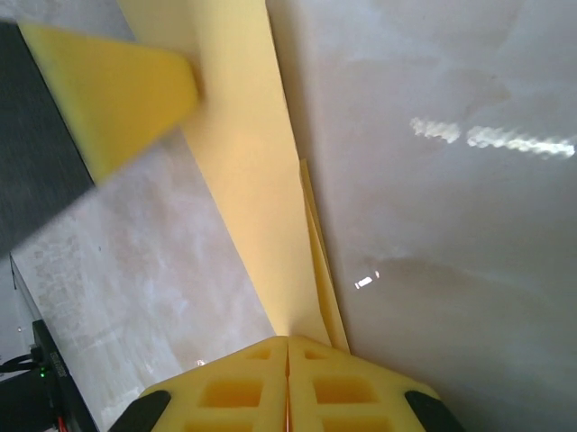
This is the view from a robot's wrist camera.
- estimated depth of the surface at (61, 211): 7.0 cm
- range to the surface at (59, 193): 6.7 cm
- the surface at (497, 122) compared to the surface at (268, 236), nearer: the surface at (497, 122)
